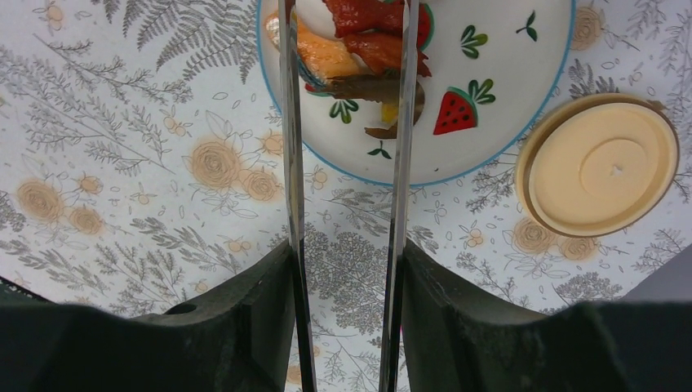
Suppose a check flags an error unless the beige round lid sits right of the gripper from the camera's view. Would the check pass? yes
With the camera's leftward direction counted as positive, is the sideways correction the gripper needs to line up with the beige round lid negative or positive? negative
